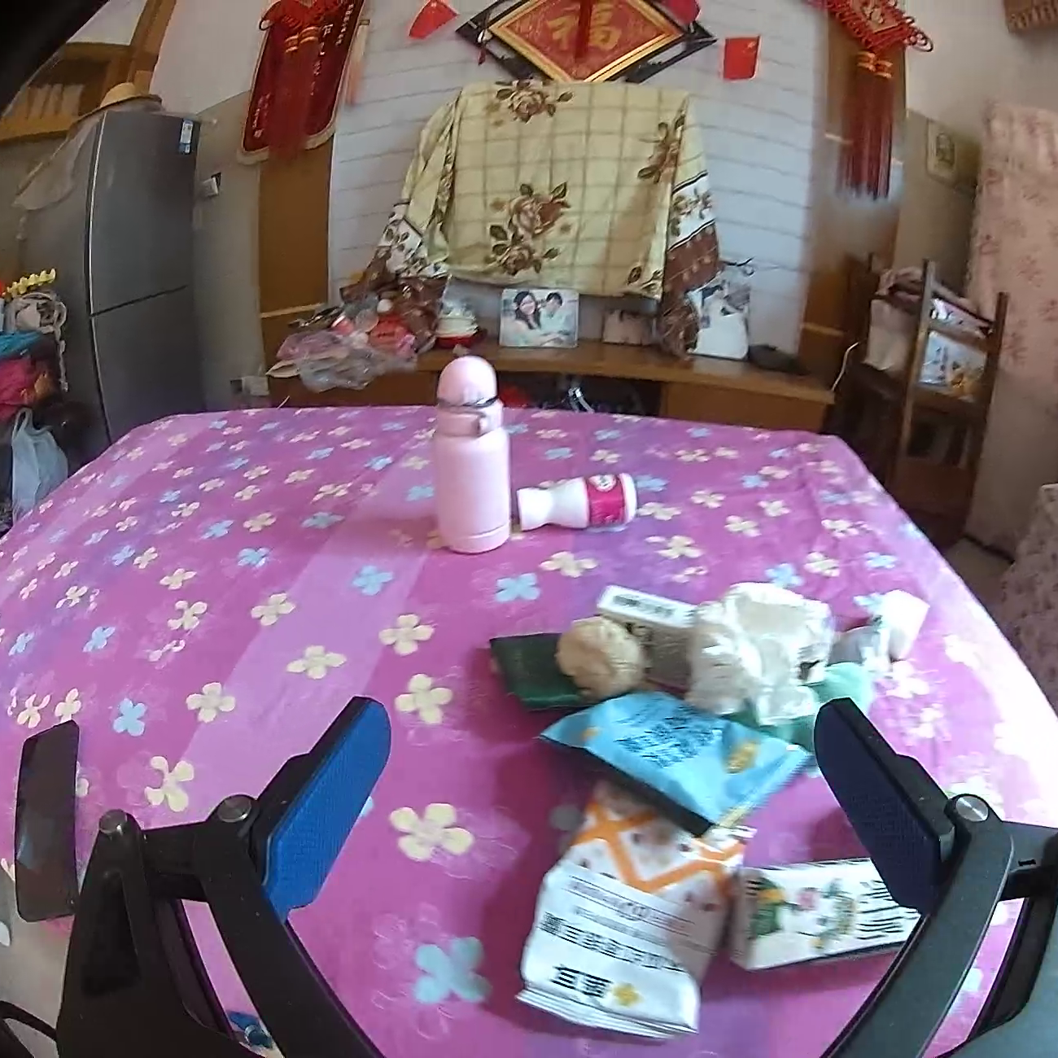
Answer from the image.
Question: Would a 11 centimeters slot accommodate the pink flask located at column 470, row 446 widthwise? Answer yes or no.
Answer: Yes.

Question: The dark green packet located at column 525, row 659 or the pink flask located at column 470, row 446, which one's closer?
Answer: dark green packet

